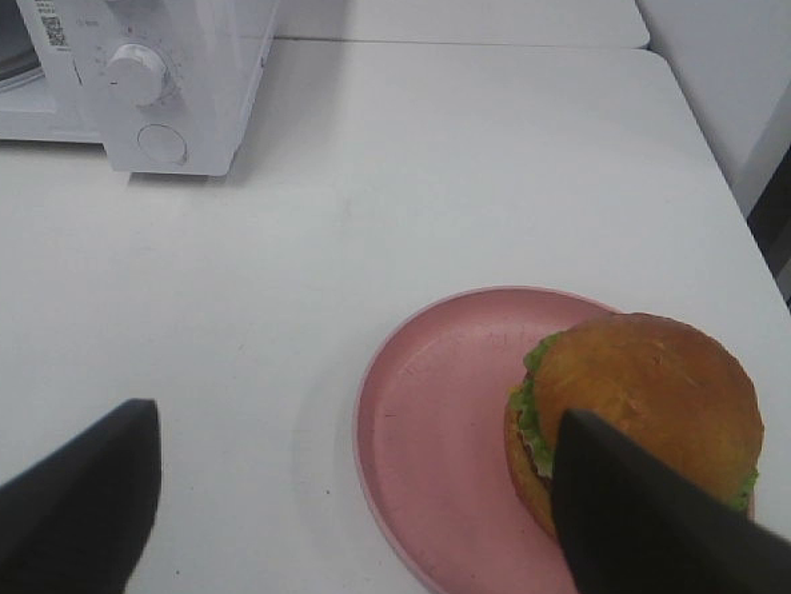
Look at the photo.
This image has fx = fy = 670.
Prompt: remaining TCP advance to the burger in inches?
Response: The remaining forward travel before the fingers are even with the burger is 5.9 inches.

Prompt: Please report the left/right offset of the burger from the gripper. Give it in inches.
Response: To be in line with the burger, the fingertips should slide 4.9 inches right.

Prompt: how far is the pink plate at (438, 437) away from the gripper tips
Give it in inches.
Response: The distance separating the pink plate from the fingertips is 10.6 inches.

